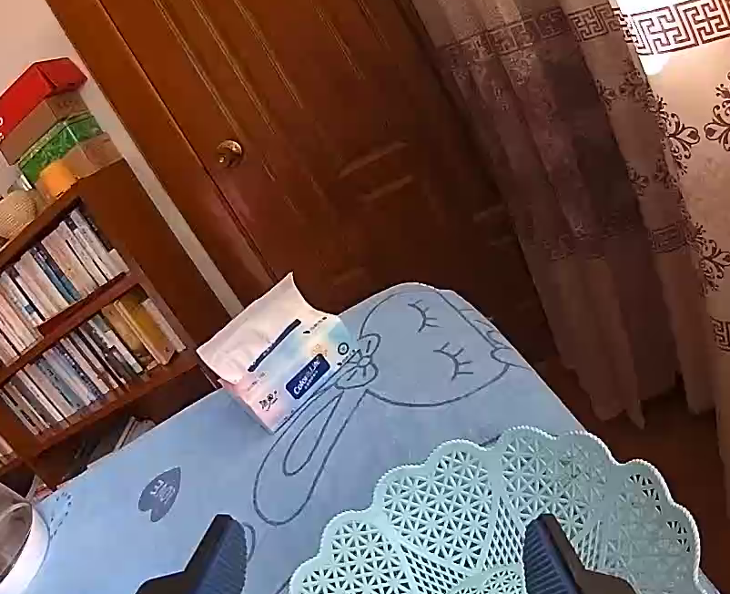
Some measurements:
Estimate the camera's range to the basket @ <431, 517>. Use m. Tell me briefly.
Seen from the camera, the basket @ <431, 517> lies at a depth of 0.312 metres.
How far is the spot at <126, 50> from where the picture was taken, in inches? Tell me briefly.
The estimated depth of the spot at <126, 50> from the camera is 49.8 inches.
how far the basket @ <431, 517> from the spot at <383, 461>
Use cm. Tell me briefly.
Between the basket @ <431, 517> and the spot at <383, 461>, the distance is 10.3 centimetres.
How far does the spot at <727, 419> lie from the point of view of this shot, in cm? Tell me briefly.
From the lens, the spot at <727, 419> is about 69.2 centimetres away.
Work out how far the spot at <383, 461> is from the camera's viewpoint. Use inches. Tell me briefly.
Seen from the camera, the spot at <383, 461> lies at a depth of 16.2 inches.
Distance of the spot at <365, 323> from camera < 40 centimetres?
No
